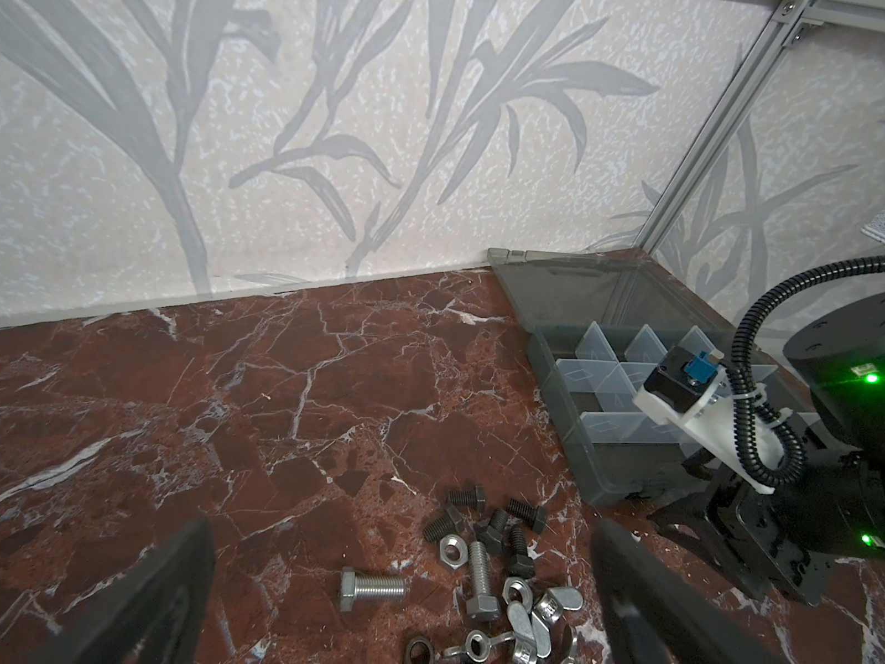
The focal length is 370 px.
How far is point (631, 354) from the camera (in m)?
0.497
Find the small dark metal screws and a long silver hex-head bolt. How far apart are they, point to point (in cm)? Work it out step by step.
Small dark metal screws: at (467, 497), depth ≈ 34.9 cm
Long silver hex-head bolt: at (371, 587), depth ≈ 28.7 cm
Difference in the image plane ≈ 9.3 cm
Depth difference = 34.9 − 28.7 = 6.2 cm
Distance = √(difference in the image plane² + depth difference²) = √(9.3² + 6.2²) = 11.2 cm
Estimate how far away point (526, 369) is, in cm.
47.4
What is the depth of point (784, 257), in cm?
57.9
